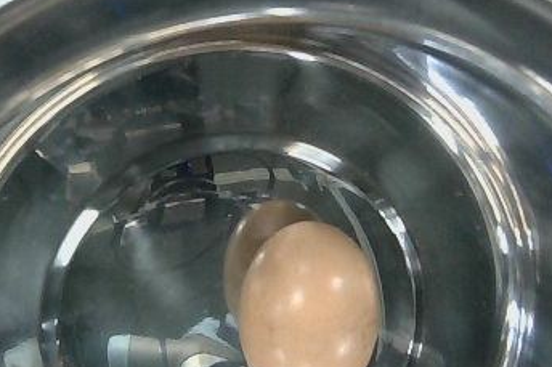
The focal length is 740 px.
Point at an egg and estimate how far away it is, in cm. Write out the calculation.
Pixel: (310, 316)
Edge pixels: (238, 315), (381, 315)
Size in the image = 381 - 238 = 143 px
True size ≈ 4.5 cm
Depth = focal length × true size / size in the image = 740 × 4.5 / 143 = 23.3 cm
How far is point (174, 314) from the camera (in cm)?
26.9
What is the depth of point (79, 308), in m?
0.261
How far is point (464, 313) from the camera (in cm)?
25.5
